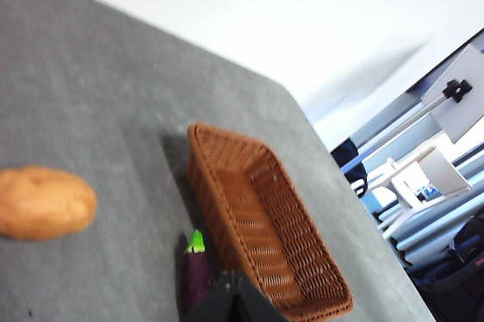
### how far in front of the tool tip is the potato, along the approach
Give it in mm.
Looks like 172 mm.

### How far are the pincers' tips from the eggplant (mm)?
286 mm.

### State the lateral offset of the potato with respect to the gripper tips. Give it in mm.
About 151 mm left.

